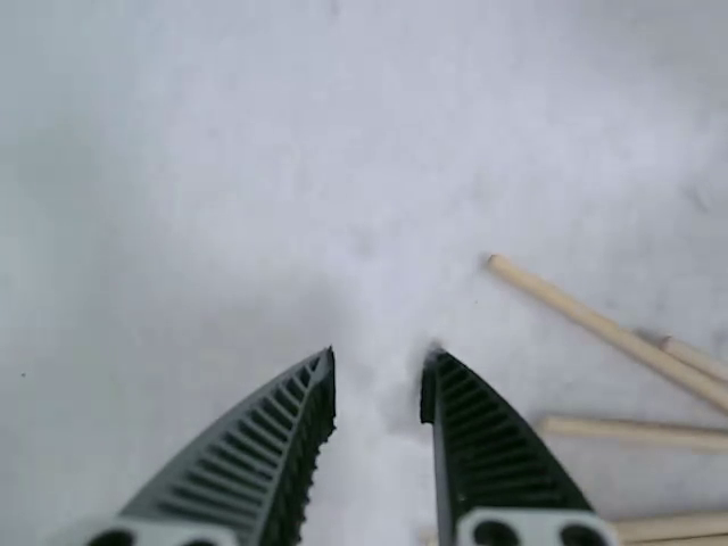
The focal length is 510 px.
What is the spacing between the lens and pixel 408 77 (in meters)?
0.183

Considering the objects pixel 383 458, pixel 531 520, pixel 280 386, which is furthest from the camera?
pixel 383 458

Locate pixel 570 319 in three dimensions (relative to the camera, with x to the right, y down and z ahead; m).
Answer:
(0.066, 0.014, 0.164)

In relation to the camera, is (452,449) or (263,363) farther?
(263,363)

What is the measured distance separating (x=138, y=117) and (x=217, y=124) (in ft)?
0.097

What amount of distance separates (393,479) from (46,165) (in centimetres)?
16.2

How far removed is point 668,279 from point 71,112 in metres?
0.214

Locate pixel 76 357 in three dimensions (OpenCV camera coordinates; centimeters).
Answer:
(-9.5, 2.7, 17.1)

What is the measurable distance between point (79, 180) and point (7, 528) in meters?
0.117

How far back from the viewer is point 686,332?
16.1 cm

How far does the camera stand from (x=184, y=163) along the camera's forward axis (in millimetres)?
182

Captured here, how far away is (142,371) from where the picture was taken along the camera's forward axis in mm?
169

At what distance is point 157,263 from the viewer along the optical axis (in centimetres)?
17.6

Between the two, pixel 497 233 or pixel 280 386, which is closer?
pixel 280 386

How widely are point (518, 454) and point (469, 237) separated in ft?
0.297

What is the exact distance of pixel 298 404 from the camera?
109mm

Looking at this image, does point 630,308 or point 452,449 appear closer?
point 452,449

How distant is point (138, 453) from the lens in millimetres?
164

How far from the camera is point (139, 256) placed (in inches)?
6.95

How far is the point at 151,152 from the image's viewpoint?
0.602ft

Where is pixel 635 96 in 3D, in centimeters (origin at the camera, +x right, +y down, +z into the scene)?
(9.3, -6.1, 17.6)

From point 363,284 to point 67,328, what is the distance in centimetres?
10.1

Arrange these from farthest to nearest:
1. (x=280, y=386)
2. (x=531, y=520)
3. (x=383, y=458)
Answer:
1. (x=383, y=458)
2. (x=280, y=386)
3. (x=531, y=520)
